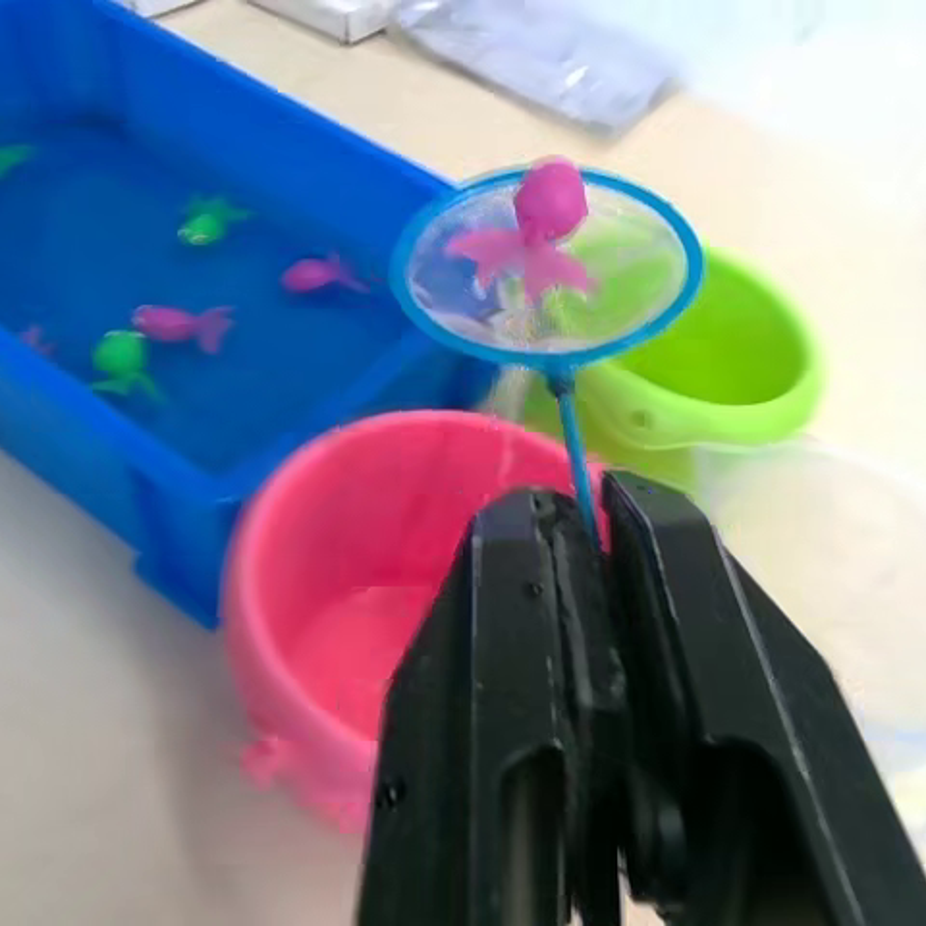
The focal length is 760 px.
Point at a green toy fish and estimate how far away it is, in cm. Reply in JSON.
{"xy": [120, 355], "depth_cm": 30.3}
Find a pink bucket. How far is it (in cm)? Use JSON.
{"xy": [359, 577], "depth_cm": 25.1}
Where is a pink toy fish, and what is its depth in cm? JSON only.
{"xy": [552, 207], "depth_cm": 18.4}
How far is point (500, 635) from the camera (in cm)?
6.2
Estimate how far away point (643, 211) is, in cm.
18.9
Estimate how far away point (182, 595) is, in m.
0.266
